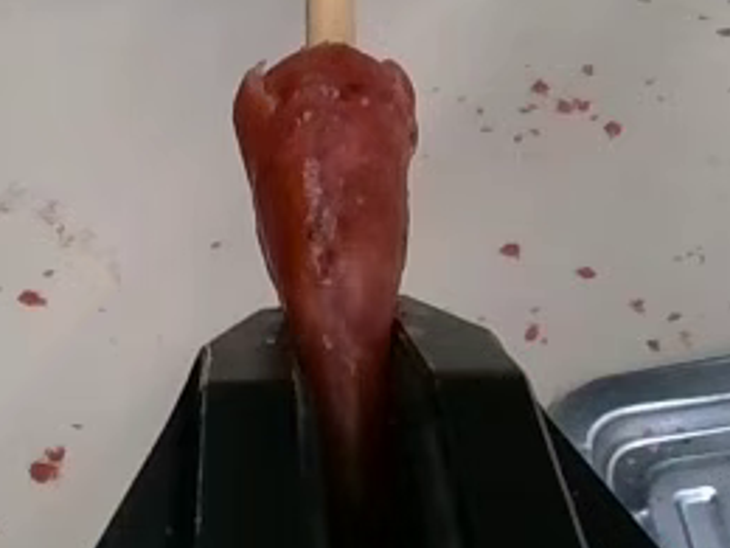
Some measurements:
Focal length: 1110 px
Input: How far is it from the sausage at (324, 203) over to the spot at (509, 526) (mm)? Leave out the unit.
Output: 32
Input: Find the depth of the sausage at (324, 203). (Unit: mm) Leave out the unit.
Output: 87
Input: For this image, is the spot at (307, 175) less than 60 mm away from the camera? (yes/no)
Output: No
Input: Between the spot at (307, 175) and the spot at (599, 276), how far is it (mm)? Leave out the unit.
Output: 147
